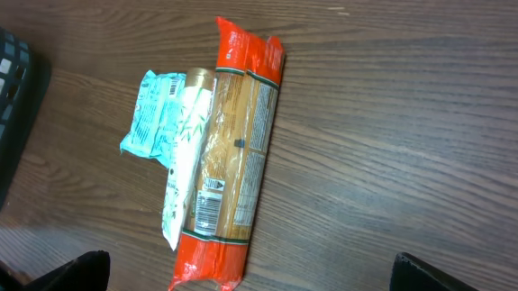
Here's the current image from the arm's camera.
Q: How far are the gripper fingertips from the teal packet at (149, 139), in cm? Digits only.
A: 32.2
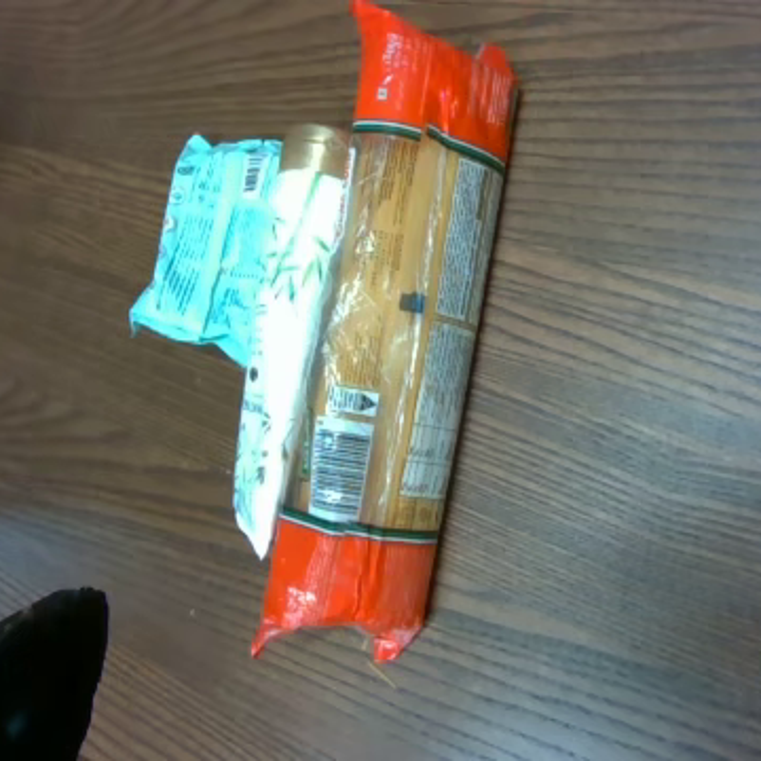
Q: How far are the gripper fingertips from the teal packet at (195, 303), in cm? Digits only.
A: 31.9
